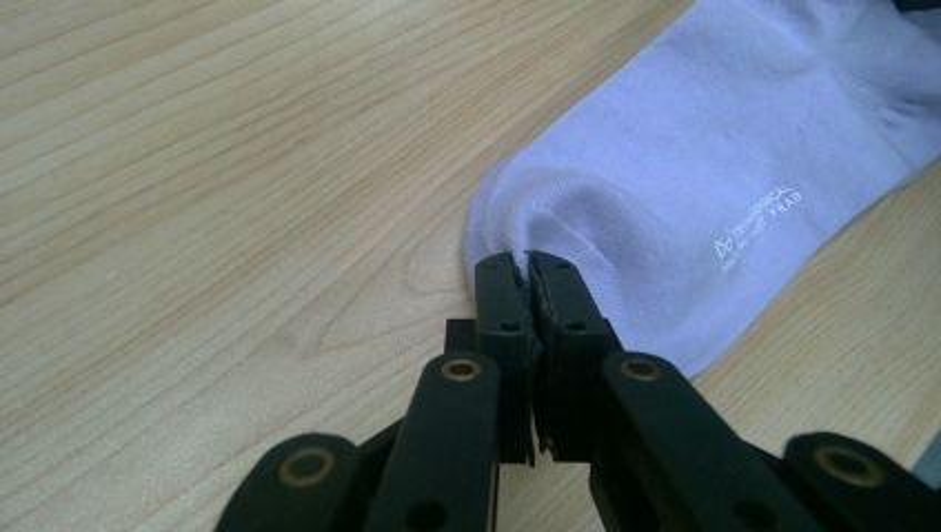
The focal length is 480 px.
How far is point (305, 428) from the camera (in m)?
0.121
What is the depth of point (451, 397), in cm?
6.7
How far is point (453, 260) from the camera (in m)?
0.141
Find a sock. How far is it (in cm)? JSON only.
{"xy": [762, 125], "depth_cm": 16.4}
